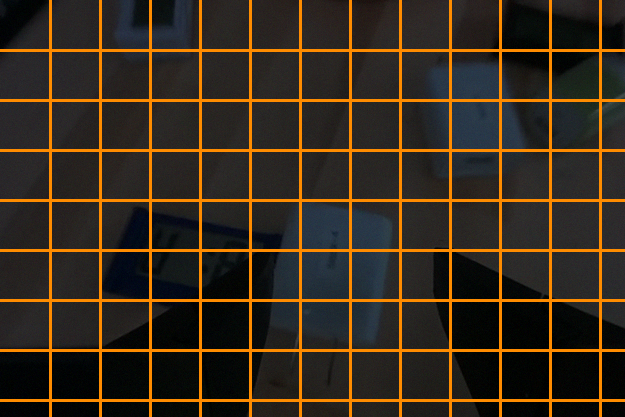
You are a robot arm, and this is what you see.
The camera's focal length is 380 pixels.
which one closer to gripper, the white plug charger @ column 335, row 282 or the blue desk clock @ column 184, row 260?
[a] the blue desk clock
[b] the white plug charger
[b] the white plug charger
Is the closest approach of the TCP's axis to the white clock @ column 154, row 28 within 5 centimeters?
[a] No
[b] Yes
[a] No
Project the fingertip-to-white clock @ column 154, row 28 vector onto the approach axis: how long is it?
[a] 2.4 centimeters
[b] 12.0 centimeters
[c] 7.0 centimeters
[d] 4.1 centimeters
[b] 12.0 centimeters
